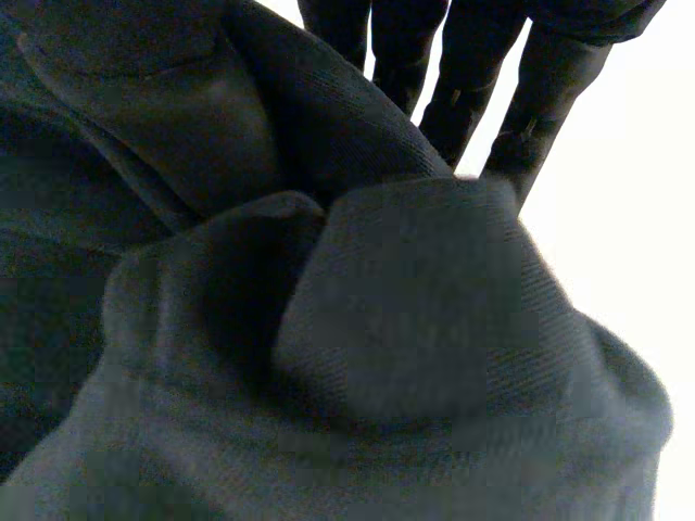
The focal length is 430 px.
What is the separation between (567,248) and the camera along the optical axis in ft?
1.818

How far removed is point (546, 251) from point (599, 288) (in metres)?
0.084

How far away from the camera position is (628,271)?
55.7 centimetres

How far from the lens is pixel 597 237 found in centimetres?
55.9

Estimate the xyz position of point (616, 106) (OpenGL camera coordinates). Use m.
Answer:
(0.377, 0.208, -0.586)

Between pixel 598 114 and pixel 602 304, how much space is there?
0.853ft

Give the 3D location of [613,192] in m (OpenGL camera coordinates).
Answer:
(0.361, 0.086, -0.569)

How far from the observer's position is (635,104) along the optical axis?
1.934 ft

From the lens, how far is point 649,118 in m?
0.588

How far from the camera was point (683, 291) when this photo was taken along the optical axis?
56.0 centimetres

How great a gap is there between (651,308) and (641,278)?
41 millimetres

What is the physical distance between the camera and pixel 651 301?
0.554m

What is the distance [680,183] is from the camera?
57.9cm

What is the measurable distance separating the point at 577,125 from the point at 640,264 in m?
0.204

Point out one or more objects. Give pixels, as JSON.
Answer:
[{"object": "dark cloth", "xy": [380, 327]}]
